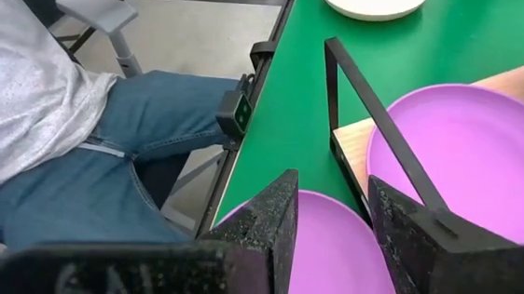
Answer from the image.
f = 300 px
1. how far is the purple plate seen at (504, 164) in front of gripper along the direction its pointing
18.0 cm.
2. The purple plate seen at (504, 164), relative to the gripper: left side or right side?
Right.
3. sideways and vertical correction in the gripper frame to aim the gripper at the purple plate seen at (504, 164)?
20.0 cm right / 8.7 cm down.
